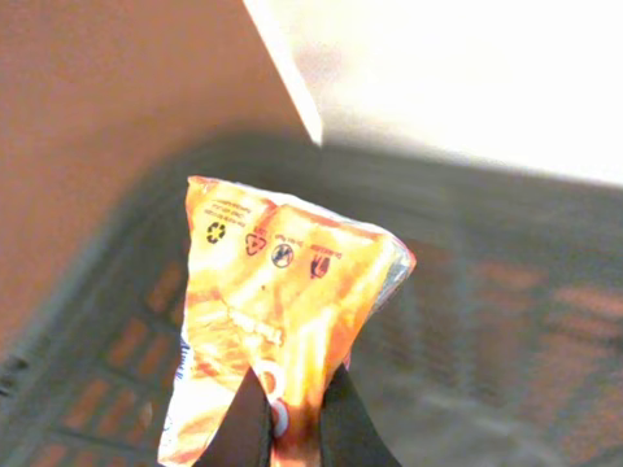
The camera sees the point at (235,123) at a depth of 47.9 cm.
The estimated distance from the point at (118,215) to the point at (430,195) is 33.9 cm.
In the depth comparison of the point at (430,195) and the point at (589,129), the closer one is the point at (589,129).
Out of the point at (377,52) and the point at (118,215), the one further from the camera is the point at (377,52).
The distance from the camera to the point at (457,187) is 49.5 cm.
The depth of the point at (338,46) is 47.7 cm.
